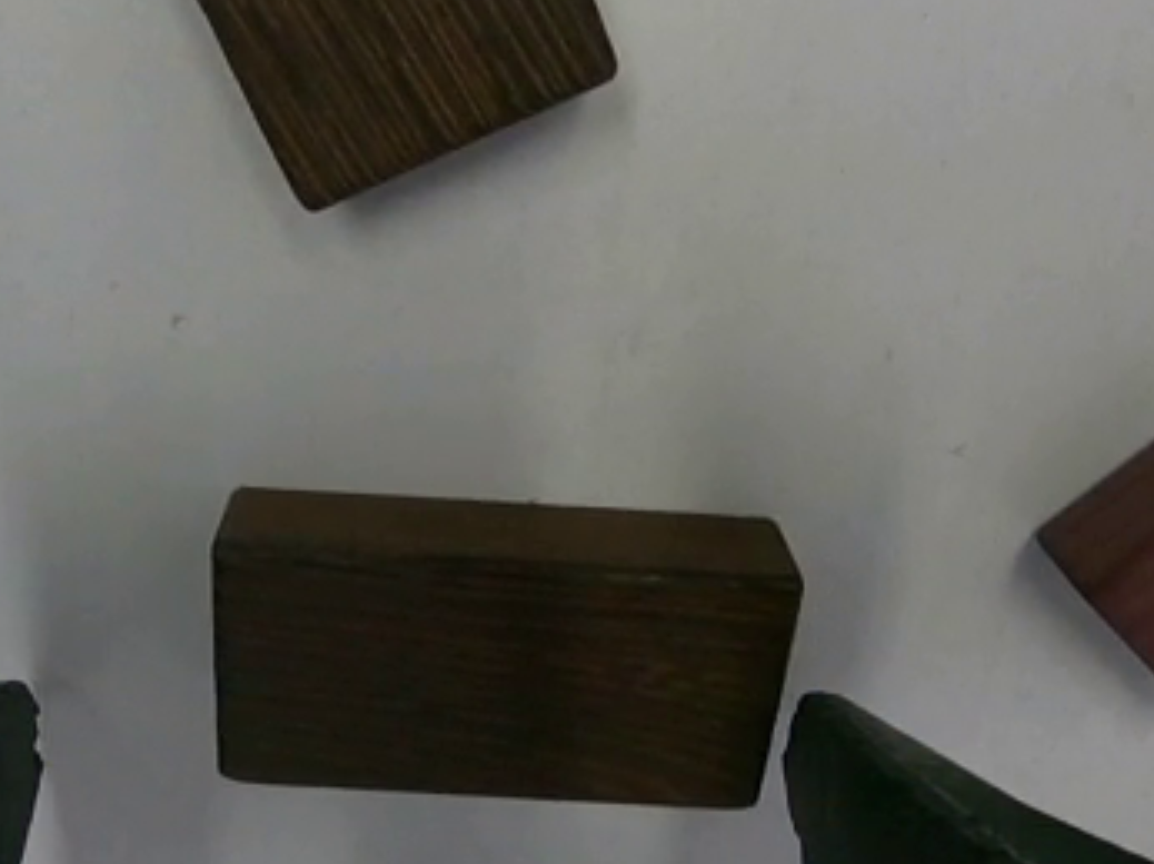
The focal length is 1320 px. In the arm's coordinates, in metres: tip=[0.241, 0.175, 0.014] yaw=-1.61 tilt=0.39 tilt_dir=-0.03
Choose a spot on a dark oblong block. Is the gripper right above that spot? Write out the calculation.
Dark oblong block: pixel (508, 648)
Going straight down, the gripper lands at: (406, 716)
Offset right in the image ≈ 0.011 m
Offset up in the image ≈ 0.013 m
Image right, in the arm's axes = (cos(yaw), sin(yaw)) = (cos(-1.61), sin(-1.61)) = (-0.039, -0.999)
Image up, in the arm's axes = (-sin(yaw), cos(yaw)) = (0.999, -0.039)
Move = offset right * image right + offset up * image up = 0.011 * (-0.039, -0.999) + 0.013 * (0.999, -0.039) = (0.013, -0.011) m
Goal = tip + move = (0.241, 0.175) + (0.013, -0.011) = (0.254, 0.164) m
Length of the move = sqrt(0.013^2 + (-0.011)^2) = 0.017 m
Lined up (within 0.02 m)? 0.017 < 0.02, so yes
